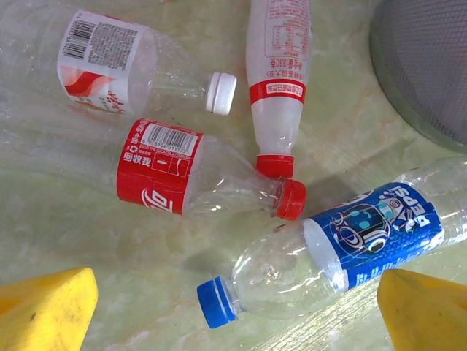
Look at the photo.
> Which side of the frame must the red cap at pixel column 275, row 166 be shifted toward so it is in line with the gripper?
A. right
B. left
B
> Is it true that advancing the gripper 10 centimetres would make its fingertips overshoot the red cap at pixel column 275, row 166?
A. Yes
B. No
B
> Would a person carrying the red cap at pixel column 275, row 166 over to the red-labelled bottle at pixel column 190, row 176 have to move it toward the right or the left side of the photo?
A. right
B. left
B
